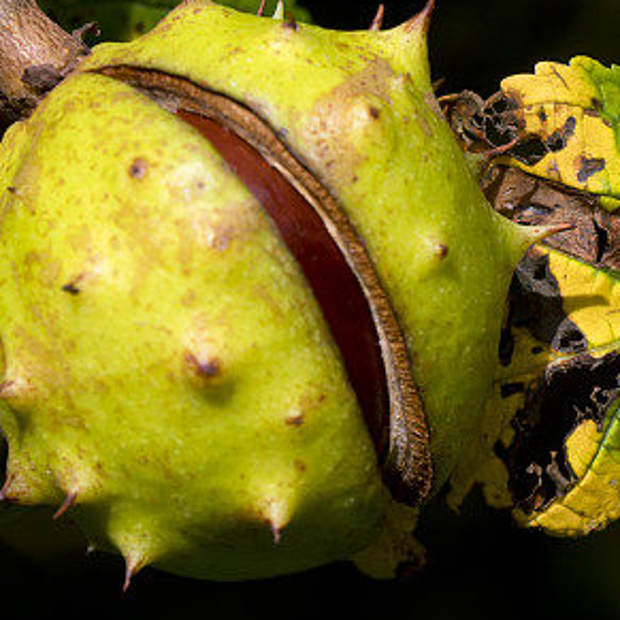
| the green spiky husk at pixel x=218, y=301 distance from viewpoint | 224 mm. |
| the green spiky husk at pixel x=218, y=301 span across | 57 mm. |
